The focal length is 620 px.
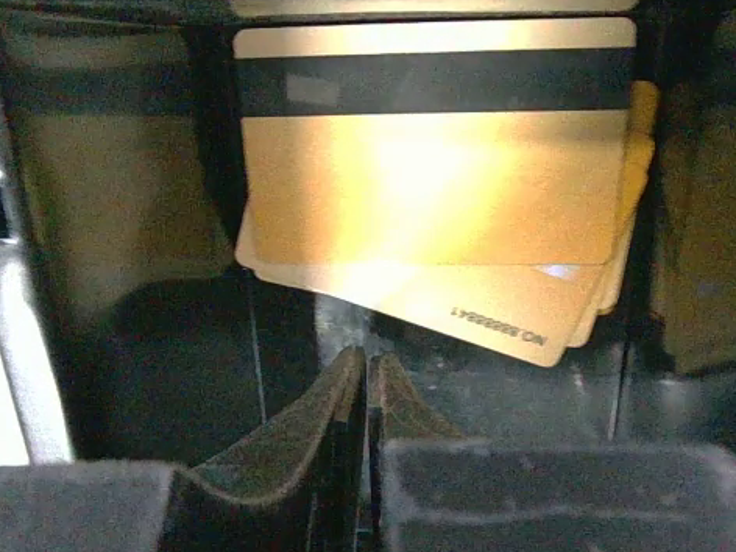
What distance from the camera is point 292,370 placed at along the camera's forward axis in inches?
6.76

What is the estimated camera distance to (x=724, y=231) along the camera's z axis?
104 millimetres

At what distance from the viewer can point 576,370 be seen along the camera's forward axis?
161mm

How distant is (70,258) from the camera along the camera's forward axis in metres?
0.089

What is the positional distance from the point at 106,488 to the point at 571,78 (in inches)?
4.95

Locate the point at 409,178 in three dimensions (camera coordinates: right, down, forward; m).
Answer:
(0.010, -0.023, 0.143)

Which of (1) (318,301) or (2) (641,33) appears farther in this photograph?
(1) (318,301)

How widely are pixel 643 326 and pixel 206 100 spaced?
0.378 ft

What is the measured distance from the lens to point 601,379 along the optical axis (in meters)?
0.161

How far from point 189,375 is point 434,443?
103 mm

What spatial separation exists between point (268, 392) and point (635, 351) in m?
0.100

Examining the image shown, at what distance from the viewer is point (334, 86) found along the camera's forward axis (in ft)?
0.452

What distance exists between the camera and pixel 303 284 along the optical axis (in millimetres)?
157

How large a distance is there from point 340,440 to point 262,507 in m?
0.053

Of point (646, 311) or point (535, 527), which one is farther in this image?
point (646, 311)

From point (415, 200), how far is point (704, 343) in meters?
0.068

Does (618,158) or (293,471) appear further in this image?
(618,158)

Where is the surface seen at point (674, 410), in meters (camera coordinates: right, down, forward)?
(0.066, 0.029, 0.128)

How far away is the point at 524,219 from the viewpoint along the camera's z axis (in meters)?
0.143

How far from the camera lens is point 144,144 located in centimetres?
10.9

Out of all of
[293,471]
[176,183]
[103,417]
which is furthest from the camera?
[176,183]

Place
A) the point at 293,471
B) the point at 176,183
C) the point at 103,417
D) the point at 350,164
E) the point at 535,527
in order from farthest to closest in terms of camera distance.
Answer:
the point at 350,164 > the point at 176,183 > the point at 103,417 > the point at 293,471 > the point at 535,527

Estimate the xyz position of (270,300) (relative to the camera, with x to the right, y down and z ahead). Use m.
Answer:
(-0.026, 0.006, 0.165)
